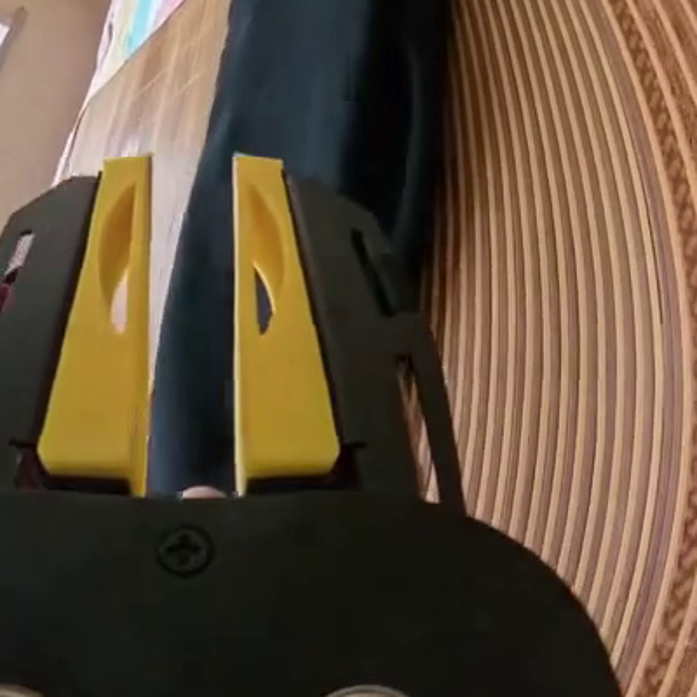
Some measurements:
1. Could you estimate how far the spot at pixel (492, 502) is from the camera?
Depth: 23.3 cm.
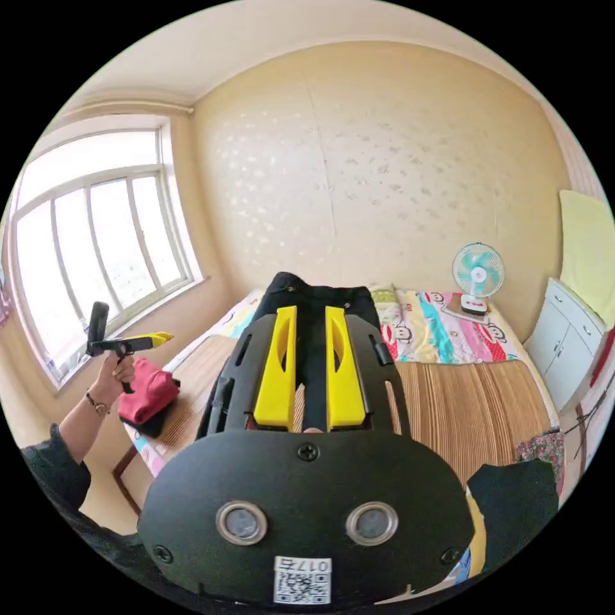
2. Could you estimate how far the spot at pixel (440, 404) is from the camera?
Depth: 56.6 cm.
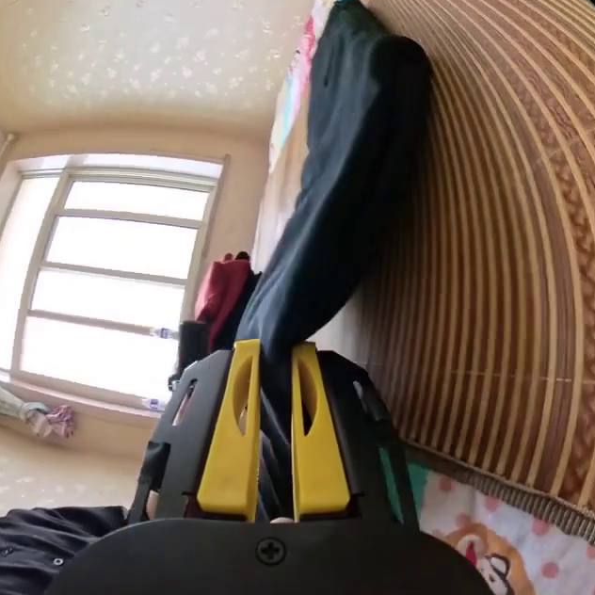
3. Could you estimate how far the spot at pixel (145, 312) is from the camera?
Depth: 170.6 cm.
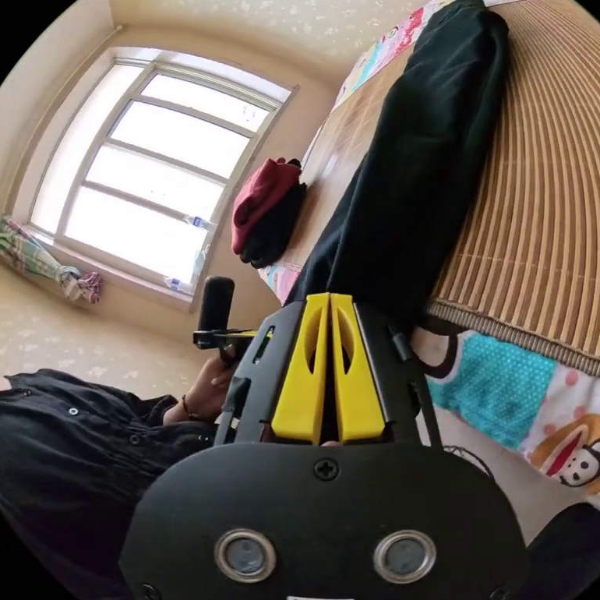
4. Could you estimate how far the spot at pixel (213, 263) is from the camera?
Depth: 154.7 cm.
